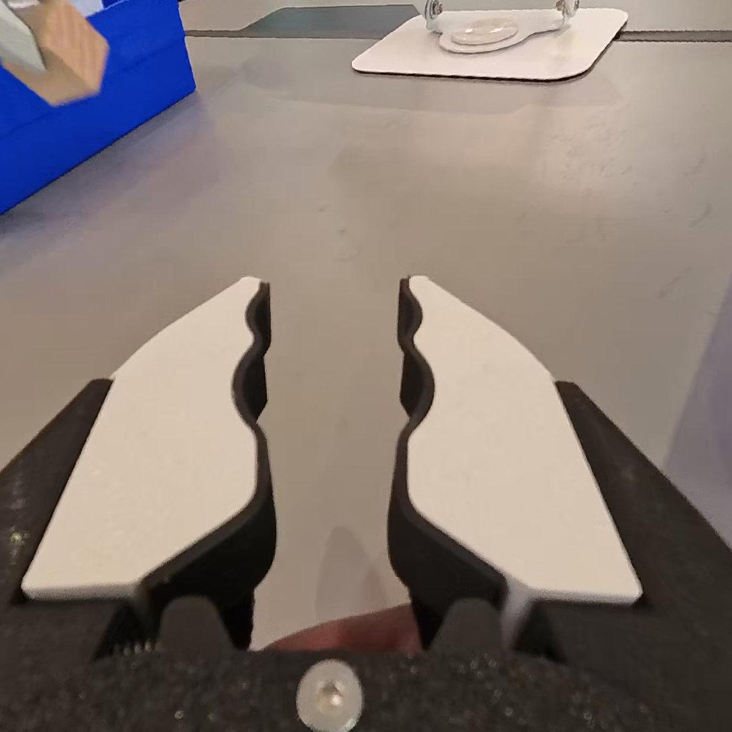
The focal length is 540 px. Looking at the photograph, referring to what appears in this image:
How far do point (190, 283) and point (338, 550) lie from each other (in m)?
0.192

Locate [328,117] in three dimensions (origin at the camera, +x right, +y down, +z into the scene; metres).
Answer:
(-0.034, -0.216, 0.448)

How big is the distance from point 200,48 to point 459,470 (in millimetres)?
756

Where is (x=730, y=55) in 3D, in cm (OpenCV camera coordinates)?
(27.5, -23.8, 40.9)

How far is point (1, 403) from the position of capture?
269 millimetres

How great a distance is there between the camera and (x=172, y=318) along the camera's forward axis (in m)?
0.296

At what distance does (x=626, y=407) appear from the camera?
21.8 cm

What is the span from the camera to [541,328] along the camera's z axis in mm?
252

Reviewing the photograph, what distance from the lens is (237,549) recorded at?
7.1 cm

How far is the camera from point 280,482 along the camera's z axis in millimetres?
217

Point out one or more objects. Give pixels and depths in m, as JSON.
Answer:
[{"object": "white stand", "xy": [495, 41], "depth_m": 0.482}, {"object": "blue bin", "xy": [0, 132], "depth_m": 0.389}, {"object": "cube", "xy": [73, 52], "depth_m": 0.298}, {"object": "table", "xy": [391, 181], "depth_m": 0.360}]

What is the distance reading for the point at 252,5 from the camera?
0.775 meters

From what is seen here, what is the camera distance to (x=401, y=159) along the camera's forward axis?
38.0 cm

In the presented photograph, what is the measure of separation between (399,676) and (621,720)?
0.065 ft
